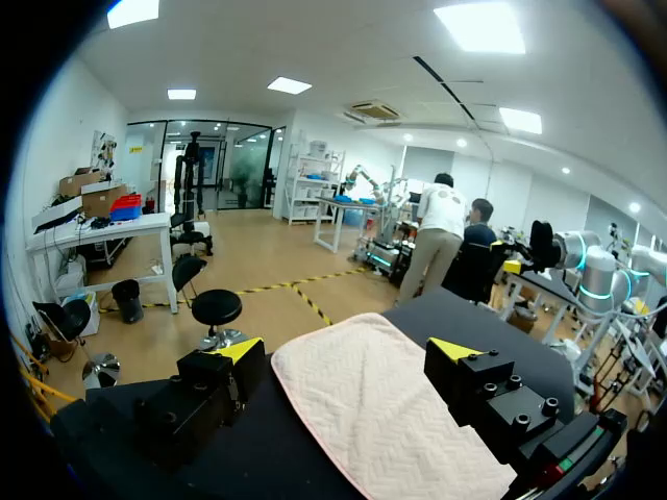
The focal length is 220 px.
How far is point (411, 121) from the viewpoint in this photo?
2933 millimetres

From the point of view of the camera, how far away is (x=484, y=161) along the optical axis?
323.7 cm

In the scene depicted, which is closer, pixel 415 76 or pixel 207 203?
pixel 415 76

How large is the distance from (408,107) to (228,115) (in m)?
3.504

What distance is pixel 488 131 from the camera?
84.76 inches

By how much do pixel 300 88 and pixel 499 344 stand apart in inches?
127.27

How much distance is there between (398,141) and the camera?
4070 mm

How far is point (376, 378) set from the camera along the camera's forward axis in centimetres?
38.0

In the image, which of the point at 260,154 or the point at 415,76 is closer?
the point at 415,76

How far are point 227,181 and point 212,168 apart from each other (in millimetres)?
487

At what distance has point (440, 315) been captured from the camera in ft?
2.089

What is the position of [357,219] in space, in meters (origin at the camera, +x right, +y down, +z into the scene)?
(0.328, -0.815, 4.583)

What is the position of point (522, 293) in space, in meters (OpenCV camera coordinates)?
(2.366, 0.461, 2.162)

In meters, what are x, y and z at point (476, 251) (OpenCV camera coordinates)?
(1.028, -0.050, 1.469)

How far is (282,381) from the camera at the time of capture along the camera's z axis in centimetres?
33.2

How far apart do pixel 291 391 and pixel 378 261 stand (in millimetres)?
2420

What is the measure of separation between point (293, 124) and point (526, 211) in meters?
4.422

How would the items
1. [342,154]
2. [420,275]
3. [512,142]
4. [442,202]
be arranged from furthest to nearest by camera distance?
[342,154] > [512,142] > [420,275] > [442,202]

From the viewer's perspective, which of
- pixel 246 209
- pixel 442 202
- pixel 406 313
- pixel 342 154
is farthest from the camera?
pixel 246 209

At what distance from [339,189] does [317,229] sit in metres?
1.191

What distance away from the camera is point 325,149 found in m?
3.673

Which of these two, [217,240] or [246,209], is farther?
[246,209]

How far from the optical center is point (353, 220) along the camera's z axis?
15.211 feet
